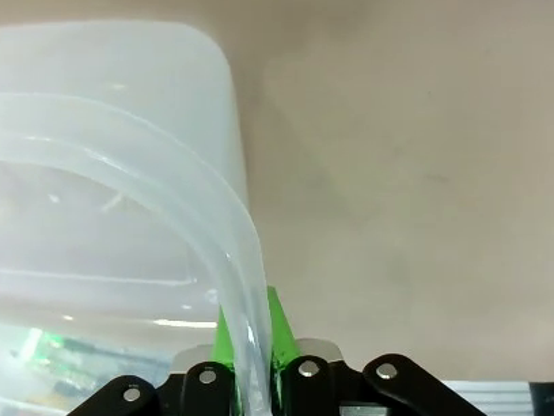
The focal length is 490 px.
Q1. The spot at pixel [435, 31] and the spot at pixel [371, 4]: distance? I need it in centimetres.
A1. 2.3

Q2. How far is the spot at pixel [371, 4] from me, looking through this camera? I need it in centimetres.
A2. 14.7

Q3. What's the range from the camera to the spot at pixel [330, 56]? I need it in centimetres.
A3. 16.0

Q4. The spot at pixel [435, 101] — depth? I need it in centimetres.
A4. 16.7

